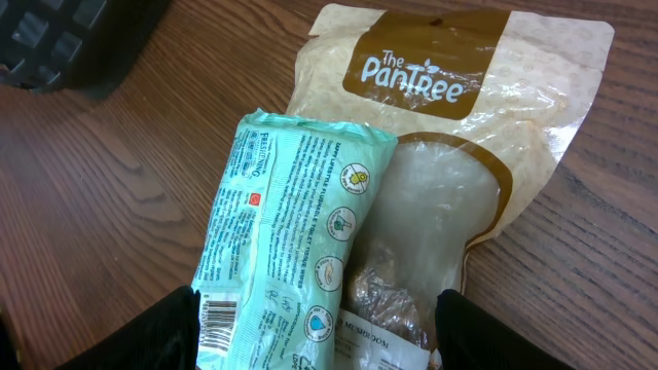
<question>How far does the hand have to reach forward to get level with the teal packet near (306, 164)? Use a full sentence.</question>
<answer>Depth-wise, along the approach, the teal packet near (306, 164) lies in front of the fingers by 5.8 cm.</answer>
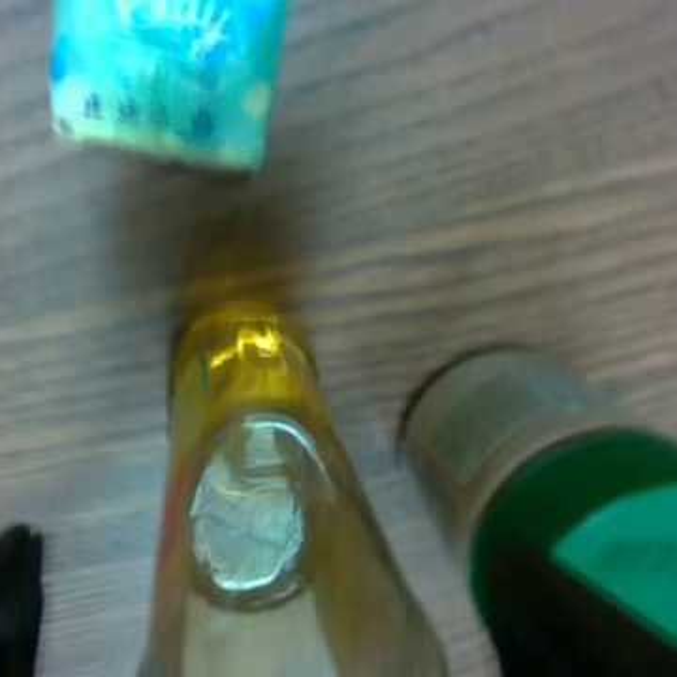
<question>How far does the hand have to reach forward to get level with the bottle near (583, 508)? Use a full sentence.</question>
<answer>Depth-wise, along the approach, the bottle near (583, 508) lies in front of the fingers by 2.8 cm.</answer>
